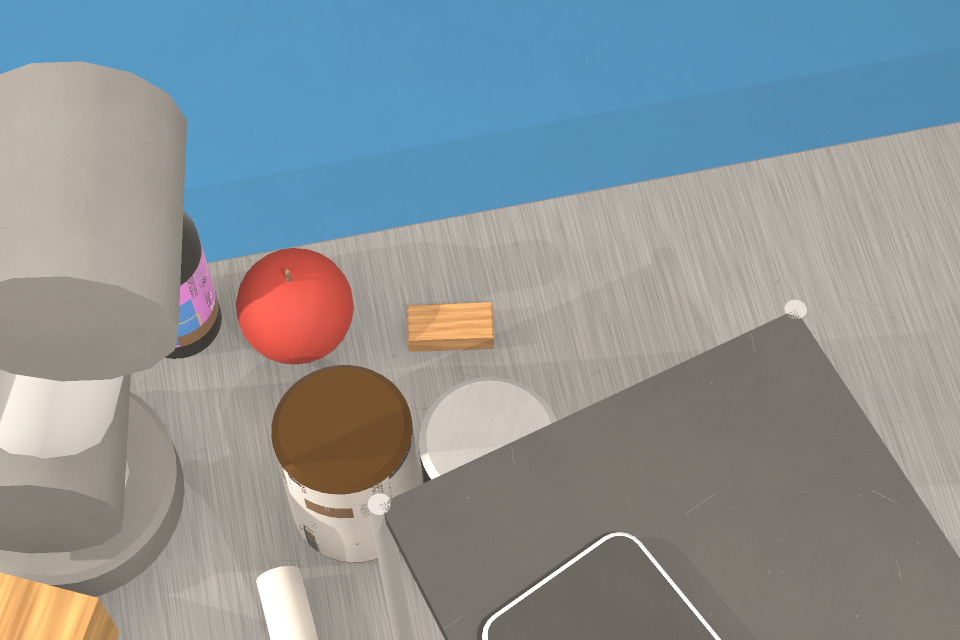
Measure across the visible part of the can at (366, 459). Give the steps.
Physical size ≈ 7.1 cm
Endpoints: (282, 477), (415, 450)
Size in the image = √((415 − 282)² + (477 − 450)²) = 136 px
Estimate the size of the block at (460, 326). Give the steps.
Physical size ≈ 5.0 cm
Endpoints: (407, 328), (492, 325)
Size in the image = √((492 − 407)² + (328 − 325)²) = 85 px
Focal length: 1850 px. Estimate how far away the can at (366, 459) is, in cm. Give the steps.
Distance = focal length × physical size / size in the image = 1850 × 7.1 / 136 = 96.6 cm
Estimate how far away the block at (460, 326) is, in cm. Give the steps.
Distance = focal length × physical size / size in the image = 1850 × 5.0 / 85 = 108.8 cm
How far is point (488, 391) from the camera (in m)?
0.974
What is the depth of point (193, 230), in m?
1.037
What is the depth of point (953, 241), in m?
1.137
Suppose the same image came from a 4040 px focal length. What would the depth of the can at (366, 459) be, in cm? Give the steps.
Distance = focal length × physical size / size in the image = 4040 × 7.1 / 136 = 210.9 cm
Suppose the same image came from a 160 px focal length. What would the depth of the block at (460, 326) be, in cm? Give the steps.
Distance = focal length × physical size / size in the image = 160 × 5.0 / 85 = 9.4 cm
